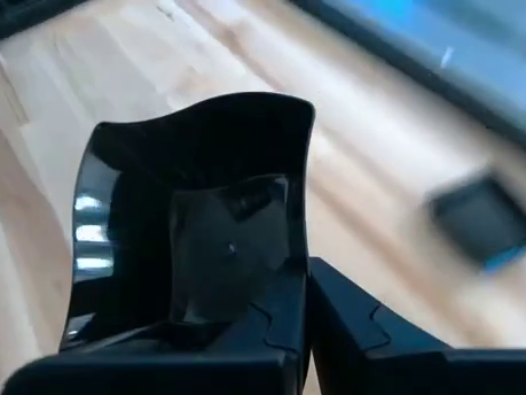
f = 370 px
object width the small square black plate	5.9 cm
